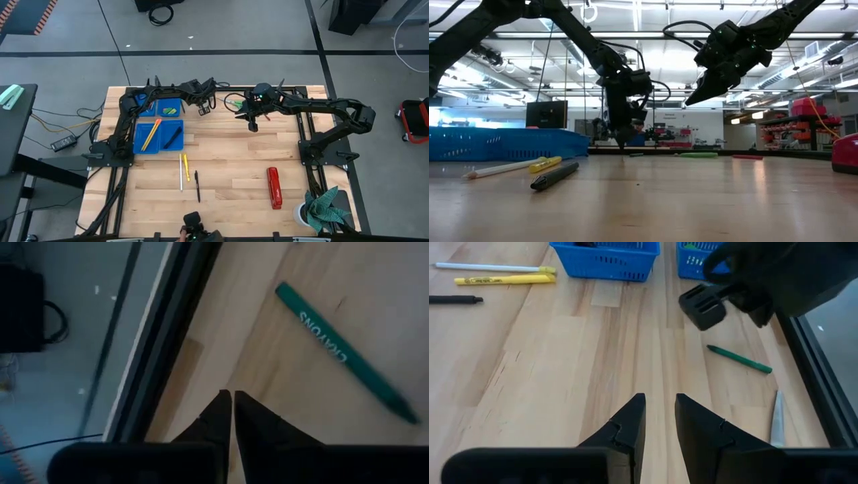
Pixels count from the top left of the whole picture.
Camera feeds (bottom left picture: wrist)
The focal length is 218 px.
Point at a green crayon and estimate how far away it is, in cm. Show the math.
Pixel: (345, 352)
Opposite edges: (277, 286), (415, 423)
Size in the image = √((415 - 277)² + (423 - 286)²) = 194 px
Real size ≈ 9.1 cm
Depth = focal length · real size / size in the image = 218 · 9.1 / 194 = 10.2 cm
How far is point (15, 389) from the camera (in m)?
1.980
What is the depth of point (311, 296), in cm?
11.2
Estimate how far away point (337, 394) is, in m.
0.110
